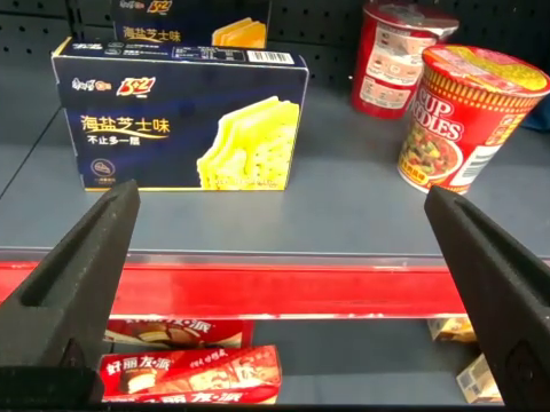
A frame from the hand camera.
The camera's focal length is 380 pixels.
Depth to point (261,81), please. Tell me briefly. Point (261,81) sits 9.6 inches from the camera.
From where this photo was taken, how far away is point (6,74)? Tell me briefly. Point (6,74) is at a depth of 15.7 inches.
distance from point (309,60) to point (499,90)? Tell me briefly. The distance of point (309,60) from point (499,90) is about 9.8 inches.
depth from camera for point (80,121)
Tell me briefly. The distance between the lens and point (80,121) is 9.3 inches.
